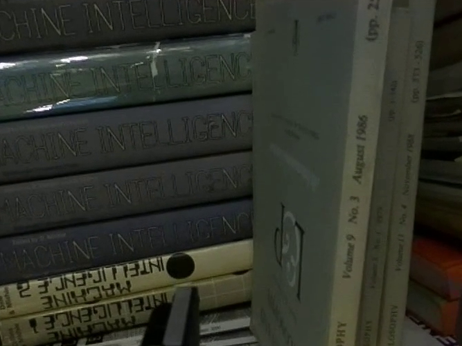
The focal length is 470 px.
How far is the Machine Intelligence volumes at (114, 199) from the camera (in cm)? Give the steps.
Actual size ~ 3.7 cm
Endpoints: (110, 170), (117, 218)
Size in pixels = sqrt((117 - 110)**2 + (218 - 170)**2) = 49 px
Distance = focal length * actual size / size in pixels = 470 * 3.7 / 49 = 35.5 cm
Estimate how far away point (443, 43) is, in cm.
45.1
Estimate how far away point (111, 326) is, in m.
0.40
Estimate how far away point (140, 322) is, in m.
0.40
